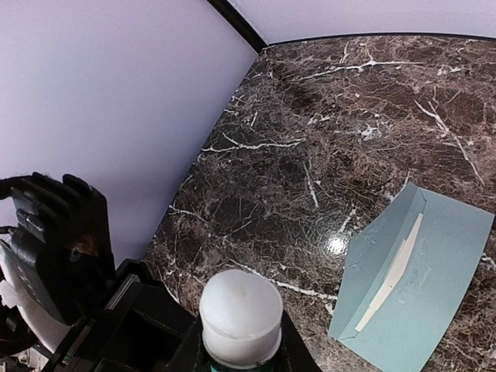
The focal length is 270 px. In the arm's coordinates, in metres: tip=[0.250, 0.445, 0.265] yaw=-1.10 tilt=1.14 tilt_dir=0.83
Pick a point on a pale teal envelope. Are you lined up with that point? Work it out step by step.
Pale teal envelope: pixel (426, 291)
Where the gripper would land if it went straight down: (370, 322)
Gap right in the picture: about 0.072 m
Gap up in the picture: about 0.020 m
Picture right, in the arm's axes = (cos(yaw), sin(yaw)) = (cos(-1.10), sin(-1.10)) = (0.454, -0.891)
Picture up, in the arm's axes = (-sin(yaw), cos(yaw)) = (0.891, 0.454)
Move = gap right * picture right + gap up * picture up = 0.072 * (0.454, -0.891) + 0.020 * (0.891, 0.454) = (0.051, -0.055) m
Target = tip + move = (0.250, 0.445) + (0.051, -0.055) = (0.301, 0.390) m
Distance to move = sqrt(0.051^2 + (-0.055)^2) = 0.075 m
Lined up (within 0.02 m)? 0.075 >= 0.02, so no
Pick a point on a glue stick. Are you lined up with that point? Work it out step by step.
Glue stick: pixel (240, 310)
Where the gripper would land if it went straight down: (370, 322)
Gap right in the picture: about 0.025 m (measured in the arm's xy plane; from this camera angle, the point appears left of the landing spot)
Gap up in the picture: about -0.001 m
Picture right, in the arm's axes = (cos(yaw), sin(yaw)) = (cos(-1.10), sin(-1.10)) = (0.454, -0.891)
Picture up, in the arm's axes = (-sin(yaw), cos(yaw)) = (0.891, 0.454)
Move = gap right * picture right + gap up * picture up = 0.025 * (0.454, -0.891) + (-0.001) * (0.891, 0.454) = (0.010, -0.023) m
Target = tip + move = (0.250, 0.445) + (0.010, -0.023) = (0.260, 0.422) m
Distance to move = sqrt(0.010^2 + (-0.023)^2) = 0.025 m
Lined up (within 0.02 m)? 0.025 >= 0.02, so no
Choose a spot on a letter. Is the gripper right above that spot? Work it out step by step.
Letter: pixel (393, 271)
Where the gripper would land if it went straight down: (370, 322)
Gap right in the picture: about 0.037 m
Gap up in the picture: about 0.054 m
Picture right, in the arm's axes = (cos(yaw), sin(yaw)) = (cos(-1.10), sin(-1.10)) = (0.454, -0.891)
Picture up, in the arm's axes = (-sin(yaw), cos(yaw)) = (0.891, 0.454)
Move = gap right * picture right + gap up * picture up = 0.037 * (0.454, -0.891) + 0.054 * (0.891, 0.454) = (0.065, -0.008) m
Target = tip + move = (0.250, 0.445) + (0.065, -0.008) = (0.315, 0.437) m
Distance to move = sqrt(0.065^2 + (-0.008)^2) = 0.065 m
Lined up (within 0.02 m)? 0.065 >= 0.02, so no
